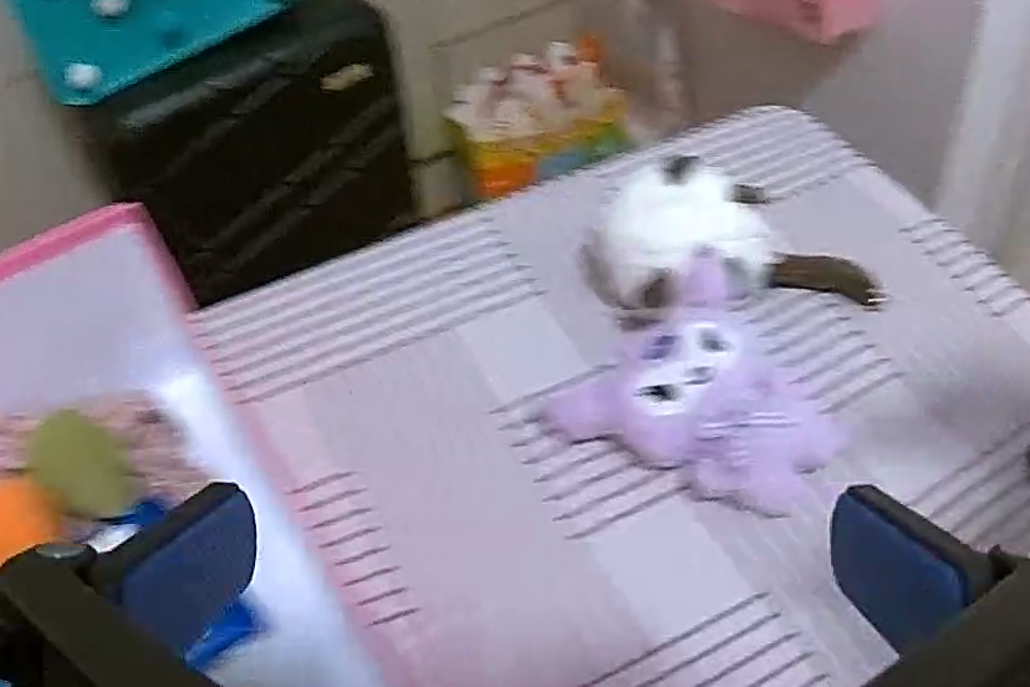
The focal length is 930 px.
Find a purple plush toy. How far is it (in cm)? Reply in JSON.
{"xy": [692, 392], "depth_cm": 38.5}
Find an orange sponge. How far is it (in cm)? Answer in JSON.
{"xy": [14, 517], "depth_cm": 31.4}
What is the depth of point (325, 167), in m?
1.05
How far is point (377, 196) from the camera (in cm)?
112.0
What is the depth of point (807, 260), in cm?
46.9
